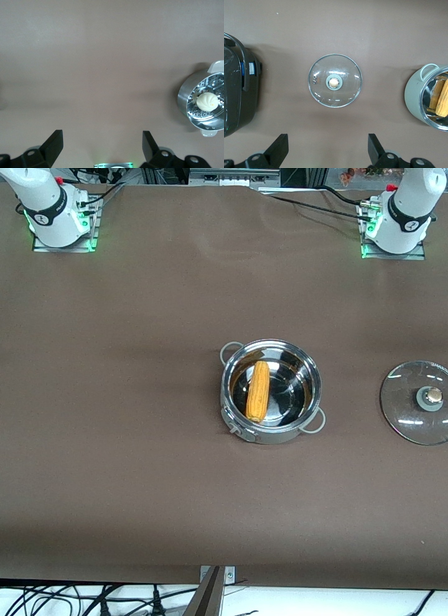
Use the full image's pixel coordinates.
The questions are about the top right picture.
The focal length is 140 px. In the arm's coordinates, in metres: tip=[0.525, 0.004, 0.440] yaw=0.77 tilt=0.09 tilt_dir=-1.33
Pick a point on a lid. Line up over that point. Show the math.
Lid: at (335, 84)
Going straight down, the gripper lands at: (339, 84)
Offset right in the image ≈ -0.016 m
Offset up in the image ≈ 0.000 m
Image right, in the arm's axes = (cos(yaw), sin(yaw)) = (cos(0.77), sin(0.77)) = (0.718, 0.696)
Image up, in the arm's axes = (-sin(yaw), cos(yaw)) = (-0.696, 0.718)
Move = offset right · image right + offset up · image up = -0.016 · (0.718, 0.696) + 0.000 · (-0.696, 0.718) = (-0.011, -0.011) m
Goal = tip + move = (0.525, 0.004) + (-0.011, -0.011) = (0.514, -0.007) m
Distance to move = √((-0.011)² + (-0.011)²) = 0.016 m
Lined up already (within 0.02 m)? 0.016 < 0.02, so yes
